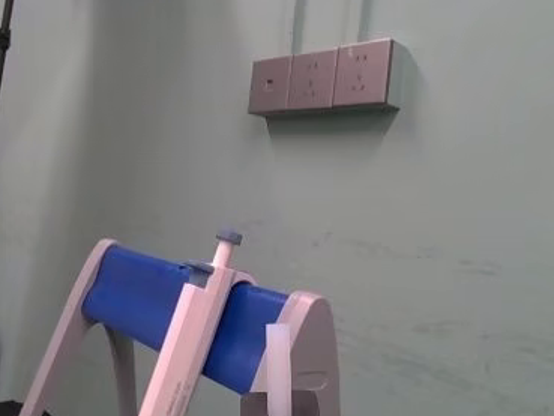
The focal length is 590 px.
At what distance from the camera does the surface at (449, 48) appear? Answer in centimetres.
75.9 centimetres

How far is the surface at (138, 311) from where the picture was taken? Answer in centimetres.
49.4 centimetres

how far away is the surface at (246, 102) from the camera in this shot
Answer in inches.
40.1 inches

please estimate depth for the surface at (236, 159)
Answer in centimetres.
102.1 centimetres

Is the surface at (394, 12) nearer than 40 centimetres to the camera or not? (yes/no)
No

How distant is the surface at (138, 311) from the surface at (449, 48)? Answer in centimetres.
51.7 centimetres

